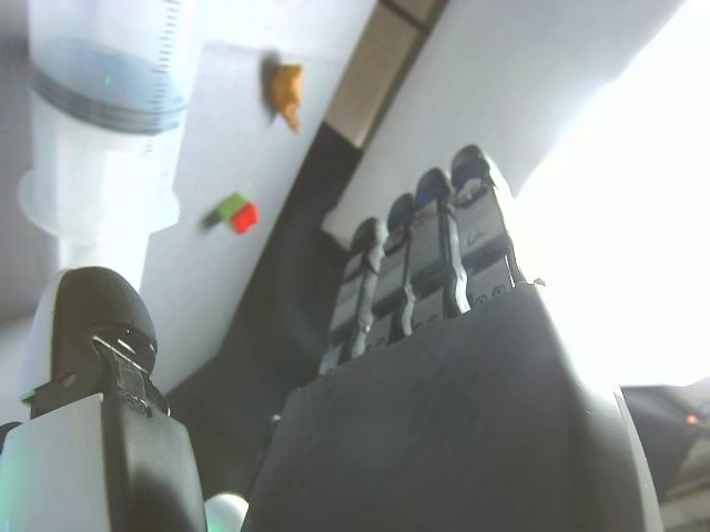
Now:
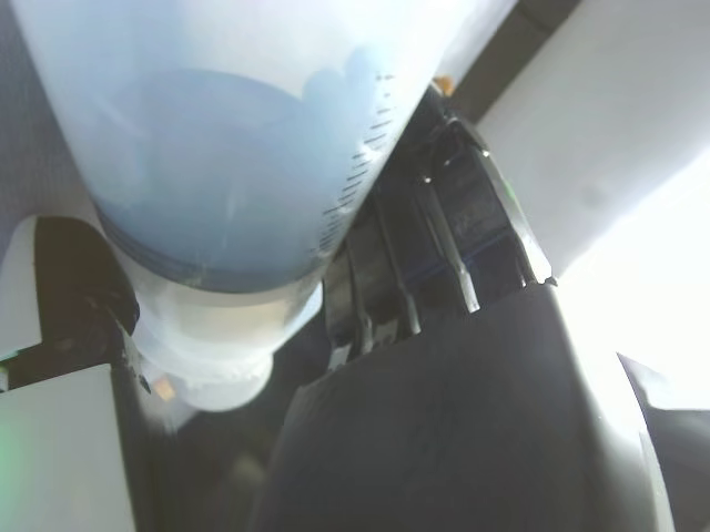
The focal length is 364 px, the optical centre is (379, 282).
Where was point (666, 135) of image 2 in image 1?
[524, 128]
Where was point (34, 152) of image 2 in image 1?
out of view
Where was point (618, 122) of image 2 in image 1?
[484, 120]
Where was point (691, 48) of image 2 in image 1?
[528, 53]
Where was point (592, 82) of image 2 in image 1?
[458, 88]
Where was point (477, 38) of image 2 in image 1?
[332, 45]
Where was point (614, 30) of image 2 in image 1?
[466, 44]
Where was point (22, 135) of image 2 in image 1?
out of view
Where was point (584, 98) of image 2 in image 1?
[454, 102]
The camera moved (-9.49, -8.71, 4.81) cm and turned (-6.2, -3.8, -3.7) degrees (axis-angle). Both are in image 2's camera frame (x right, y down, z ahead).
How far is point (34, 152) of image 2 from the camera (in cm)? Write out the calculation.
In image 1: out of view, so can't triangulate
Depth ~ 9.9 cm
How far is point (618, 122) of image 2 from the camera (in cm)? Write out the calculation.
In image 1: (484, 120)
Lens distortion: small
With the camera's turn undone = (484, 120) rotated by (6.2, 3.8, 3.7) degrees = (530, 74)
Parallax in x = 530 - 618 = -88 px
Pixels from centre = 530 - 379 = 151 px
Depth = (focal length * move right - pixels from centre * move ahead) / parallax = (364 * (-9.49) - 151 * 4.81) / (-88) = (-3454.36 - 726.31) / (-88) = -4180.67 / (-88) = 47.5 cm
